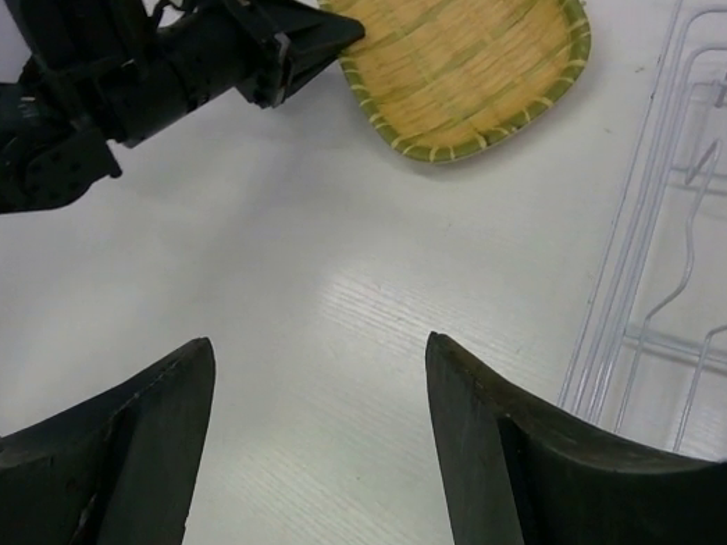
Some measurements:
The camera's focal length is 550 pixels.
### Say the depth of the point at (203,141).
That's 0.528 m.

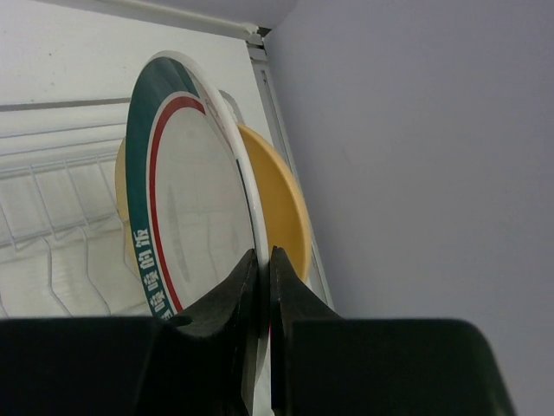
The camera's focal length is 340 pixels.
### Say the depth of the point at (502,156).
That's 0.353 m.

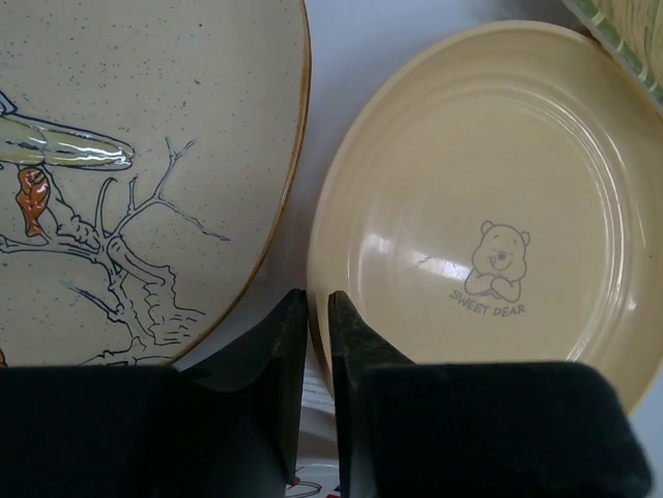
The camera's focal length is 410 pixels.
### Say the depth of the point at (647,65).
That's 0.168 m.

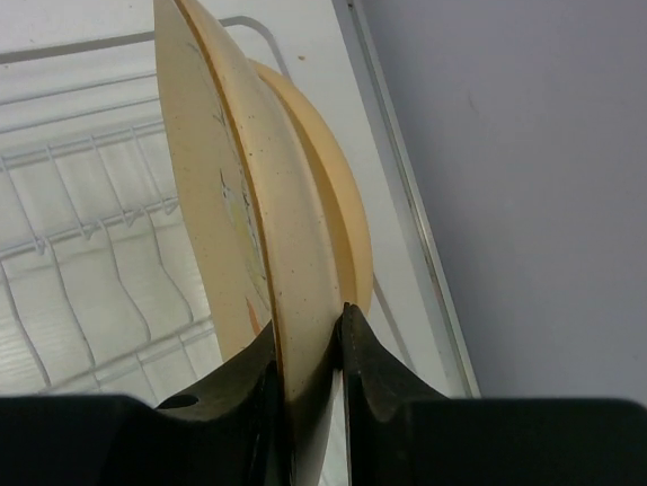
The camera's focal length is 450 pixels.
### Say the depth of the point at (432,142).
That's 0.474 m.

